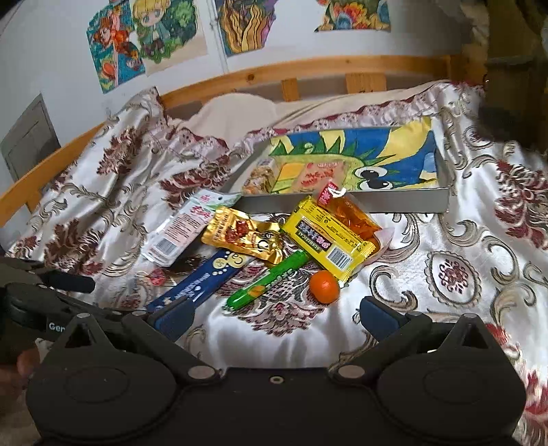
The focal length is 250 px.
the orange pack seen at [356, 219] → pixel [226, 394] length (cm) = 27.1
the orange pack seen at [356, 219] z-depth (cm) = 29.2
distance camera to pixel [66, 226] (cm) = 32.2
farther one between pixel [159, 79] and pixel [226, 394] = pixel [159, 79]
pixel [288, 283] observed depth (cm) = 28.8
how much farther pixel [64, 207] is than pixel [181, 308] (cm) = 24.1
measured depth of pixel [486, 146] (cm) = 31.0
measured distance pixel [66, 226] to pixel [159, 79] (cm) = 68.1
